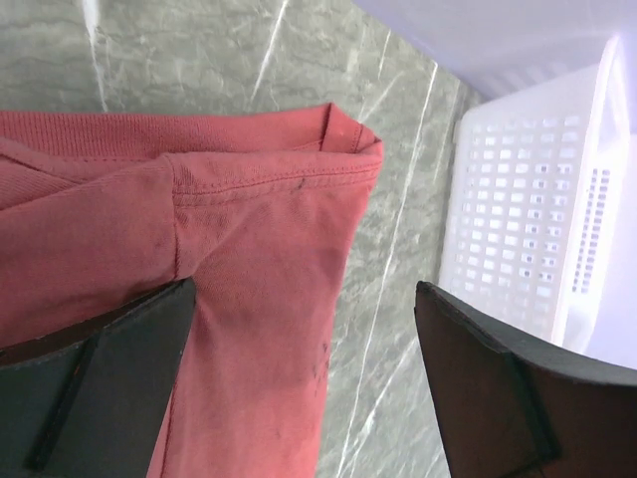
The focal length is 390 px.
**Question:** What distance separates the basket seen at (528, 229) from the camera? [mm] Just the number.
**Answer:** 267

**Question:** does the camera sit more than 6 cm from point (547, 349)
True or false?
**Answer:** True

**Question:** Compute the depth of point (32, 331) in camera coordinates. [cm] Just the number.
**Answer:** 10.8

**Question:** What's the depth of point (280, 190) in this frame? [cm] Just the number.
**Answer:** 16.4

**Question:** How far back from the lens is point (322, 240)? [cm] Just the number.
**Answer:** 19.1

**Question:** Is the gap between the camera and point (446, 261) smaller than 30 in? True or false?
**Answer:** True

